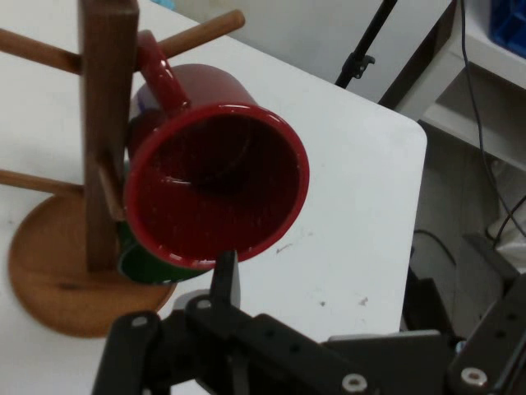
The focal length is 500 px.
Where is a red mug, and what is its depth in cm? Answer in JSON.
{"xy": [218, 180], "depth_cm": 35.6}
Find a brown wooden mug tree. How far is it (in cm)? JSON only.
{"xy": [66, 281], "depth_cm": 43.9}
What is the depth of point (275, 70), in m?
0.67
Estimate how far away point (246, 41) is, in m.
1.20
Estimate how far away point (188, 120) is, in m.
0.23
